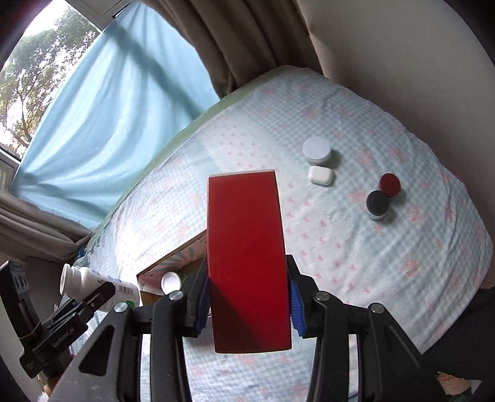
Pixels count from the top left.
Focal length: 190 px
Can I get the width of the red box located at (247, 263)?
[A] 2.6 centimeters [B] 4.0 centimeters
B
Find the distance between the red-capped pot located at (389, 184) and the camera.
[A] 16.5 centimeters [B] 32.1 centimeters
B
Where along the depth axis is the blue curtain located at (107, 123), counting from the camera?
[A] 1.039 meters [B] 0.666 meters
B
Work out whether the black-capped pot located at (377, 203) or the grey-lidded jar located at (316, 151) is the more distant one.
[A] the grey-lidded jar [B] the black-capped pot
A
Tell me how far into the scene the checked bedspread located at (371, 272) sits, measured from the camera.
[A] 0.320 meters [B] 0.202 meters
A
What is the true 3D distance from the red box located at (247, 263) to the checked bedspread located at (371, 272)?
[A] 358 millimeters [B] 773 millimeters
A
